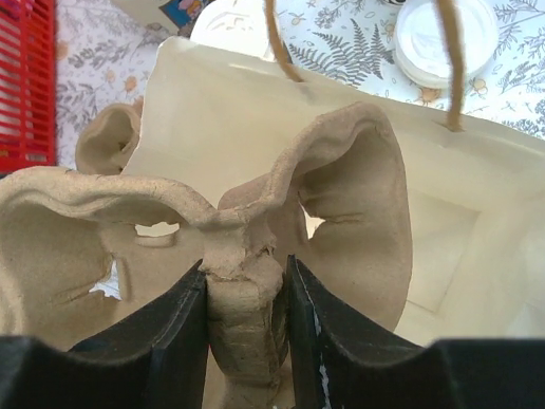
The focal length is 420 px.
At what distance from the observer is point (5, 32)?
509 mm

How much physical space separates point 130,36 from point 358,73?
31.5 cm

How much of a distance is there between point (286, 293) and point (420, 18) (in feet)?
1.195

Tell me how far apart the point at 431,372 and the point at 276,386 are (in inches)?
4.32

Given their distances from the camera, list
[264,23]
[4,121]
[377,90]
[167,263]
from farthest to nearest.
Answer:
[4,121]
[377,90]
[264,23]
[167,263]

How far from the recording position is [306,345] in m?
0.090

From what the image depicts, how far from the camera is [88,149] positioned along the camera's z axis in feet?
1.612

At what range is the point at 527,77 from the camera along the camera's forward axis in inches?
15.98

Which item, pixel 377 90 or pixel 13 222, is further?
pixel 377 90

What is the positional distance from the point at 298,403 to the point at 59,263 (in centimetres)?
10.9

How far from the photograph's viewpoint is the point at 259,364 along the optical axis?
0.129 m

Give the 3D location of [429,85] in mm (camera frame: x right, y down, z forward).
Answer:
(156, -119, 424)

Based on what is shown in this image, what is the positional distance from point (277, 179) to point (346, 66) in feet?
1.208

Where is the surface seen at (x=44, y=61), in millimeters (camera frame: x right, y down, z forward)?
(-322, -202, 574)

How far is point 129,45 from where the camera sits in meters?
0.558

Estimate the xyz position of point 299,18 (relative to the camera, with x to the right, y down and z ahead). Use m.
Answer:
(0.030, -0.213, 0.482)

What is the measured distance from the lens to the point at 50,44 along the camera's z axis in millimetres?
586

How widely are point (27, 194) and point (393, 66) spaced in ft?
1.316

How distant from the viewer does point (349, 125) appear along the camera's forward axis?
15.1 centimetres

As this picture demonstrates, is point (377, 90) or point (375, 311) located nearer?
point (375, 311)

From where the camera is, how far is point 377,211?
0.174 m

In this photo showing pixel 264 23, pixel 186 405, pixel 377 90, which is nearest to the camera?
pixel 186 405

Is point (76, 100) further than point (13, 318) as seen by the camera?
Yes
